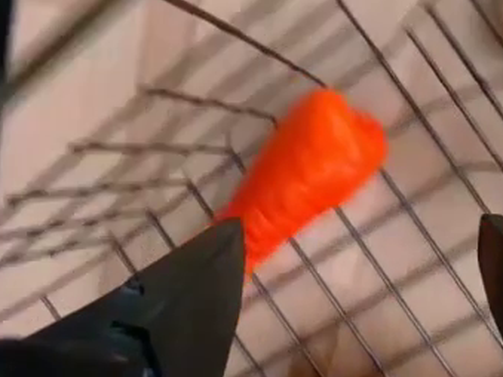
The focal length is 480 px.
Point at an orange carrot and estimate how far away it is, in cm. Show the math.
Pixel: (304, 175)
Edges: (261, 150), (324, 213)
Span in the image = sqrt((324 - 261)**2 + (213 - 150)**2) = 89 px
Physical span ~ 3.2 cm
Depth = focal length * physical span / span in the image = 480 * 3.2 / 89 = 17.3 cm
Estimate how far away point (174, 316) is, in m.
0.067
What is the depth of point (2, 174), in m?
0.245
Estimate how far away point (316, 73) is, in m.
0.204
